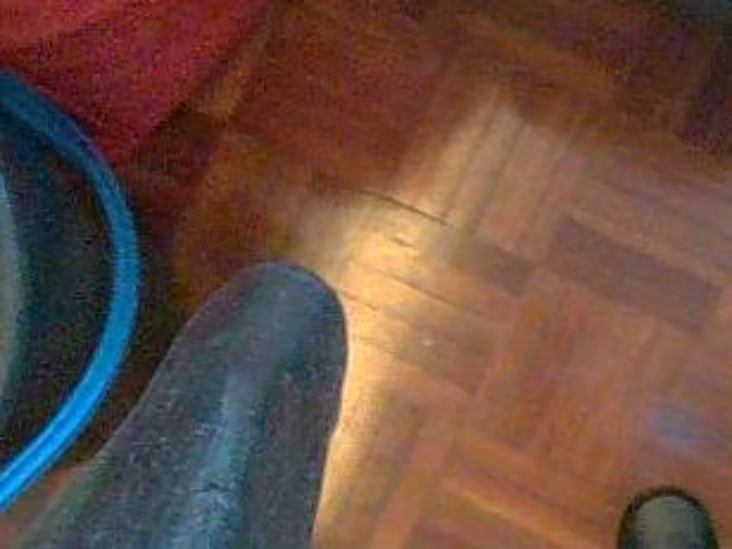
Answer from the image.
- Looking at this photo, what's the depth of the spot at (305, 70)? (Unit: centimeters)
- 66.6 centimetres
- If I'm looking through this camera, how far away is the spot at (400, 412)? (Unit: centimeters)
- 65.4 centimetres
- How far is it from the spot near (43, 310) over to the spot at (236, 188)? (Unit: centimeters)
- 26.6 centimetres
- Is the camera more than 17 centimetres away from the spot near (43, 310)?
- yep
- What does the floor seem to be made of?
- The floor seems to be made of wood.
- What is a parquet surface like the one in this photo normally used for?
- Walking on, as flooring
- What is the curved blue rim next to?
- The curved blue rim is next to a dark gray, rounded object.
